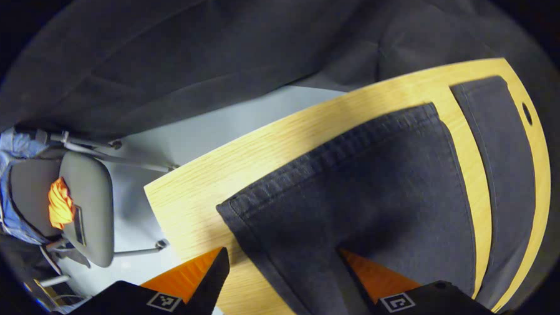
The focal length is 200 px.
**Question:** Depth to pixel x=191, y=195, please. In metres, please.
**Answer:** ~0.149 m

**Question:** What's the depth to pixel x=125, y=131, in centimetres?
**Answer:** ~95.8 cm

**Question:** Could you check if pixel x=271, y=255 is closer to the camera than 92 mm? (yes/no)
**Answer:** No

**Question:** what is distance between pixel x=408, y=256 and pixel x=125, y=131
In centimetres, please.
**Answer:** ~138.8 cm

